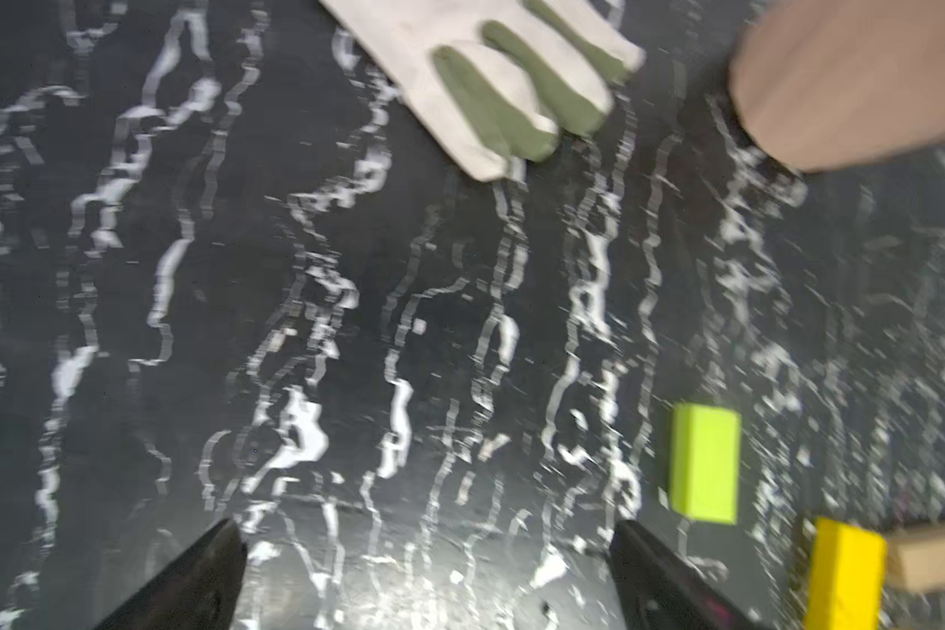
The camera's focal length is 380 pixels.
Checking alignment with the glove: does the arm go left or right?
right

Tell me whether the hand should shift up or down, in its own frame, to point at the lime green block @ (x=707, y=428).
down

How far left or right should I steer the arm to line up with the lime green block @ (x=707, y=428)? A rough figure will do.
right: 162 mm

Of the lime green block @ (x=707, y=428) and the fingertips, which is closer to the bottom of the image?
the fingertips

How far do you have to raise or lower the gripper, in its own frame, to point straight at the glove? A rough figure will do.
up: 107 mm

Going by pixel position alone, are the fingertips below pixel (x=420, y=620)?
no

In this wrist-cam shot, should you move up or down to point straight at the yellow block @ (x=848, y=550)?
down

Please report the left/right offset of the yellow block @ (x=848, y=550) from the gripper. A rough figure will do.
right: 250 mm

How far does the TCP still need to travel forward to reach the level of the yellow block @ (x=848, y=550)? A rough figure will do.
83 mm

